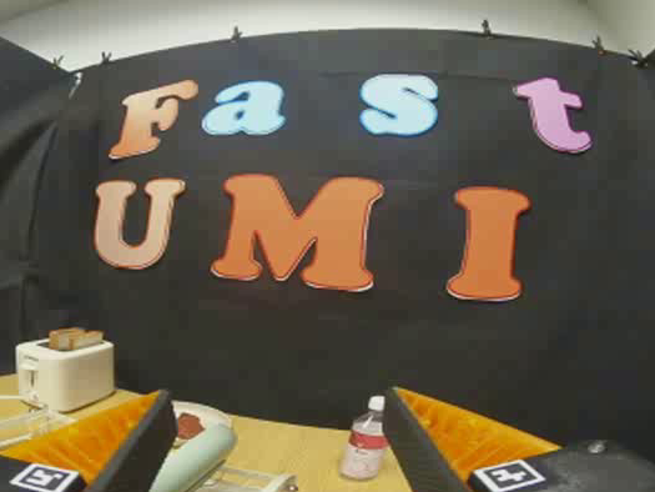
When the surface at (99, 191) and the white toaster seen at (66, 370) are compared by distance to the camera, the closer is the white toaster seen at (66, 370).
The surface at (478, 246) has a depth from the camera of 31.3 inches.
The direct distance between the surface at (105, 195) and the white toaster seen at (66, 370) works out to 22.0 inches.
